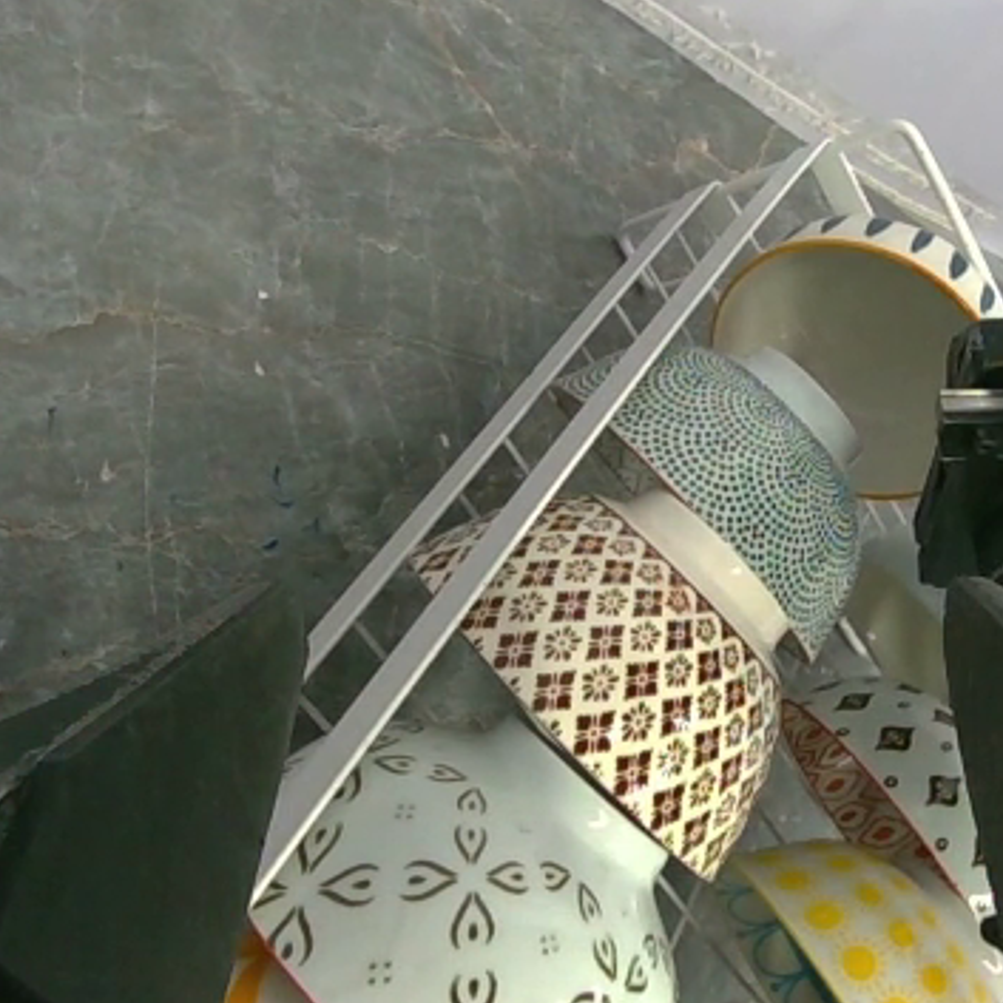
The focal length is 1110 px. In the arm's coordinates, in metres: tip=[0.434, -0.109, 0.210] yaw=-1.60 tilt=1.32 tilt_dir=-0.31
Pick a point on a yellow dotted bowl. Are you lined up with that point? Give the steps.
Yellow dotted bowl: at (890, 953)
Spot straight below the gripper: (45, 704)
Error right in the picture ≈ 0.192 m
Error up in the picture ≈ -0.065 m
Picture right, in the arm's axes = (cos(yaw), sin(yaw)) = (cos(-1.60), sin(-1.60)) = (-0.029, -1.000)
Picture up, in the arm's axes = (-sin(yaw), cos(yaw)) = (1.000, -0.029)
Move = error right · picture right + error up · picture up = 0.192 · (-0.029, -1.000) + (-0.065) · (1.000, -0.029) = (-0.071, -0.190) m
Goal = tip + move = (0.434, -0.109) + (-0.071, -0.190) = (0.363, -0.299) m
Length of the move = √((-0.071)² + (-0.190)²) = 0.203 m
Lined up (within 0.02 m)? 0.203 ≥ 0.02, so no
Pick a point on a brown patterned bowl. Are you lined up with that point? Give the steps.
Brown patterned bowl: at (620, 657)
Spot straight below the gripper: (45, 704)
Error right in the picture ≈ 0.074 m
Error up in the picture ≈ 0.006 m
Picture right, in the arm's axes = (cos(yaw), sin(yaw)) = (cos(-1.60), sin(-1.60)) = (-0.029, -1.000)
Picture up, in the arm's axes = (-sin(yaw), cos(yaw)) = (1.000, -0.029)
Move = error right · picture right + error up · picture up = 0.074 · (-0.029, -1.000) + 0.006 · (1.000, -0.029) = (0.004, -0.074) m
Goal = tip + move = (0.434, -0.109) + (0.004, -0.074) = (0.438, -0.183) m
Length of the move = √(0.004² + (-0.074)²) = 0.074 m
Lined up (within 0.02 m)? 0.074 ≥ 0.02, so no
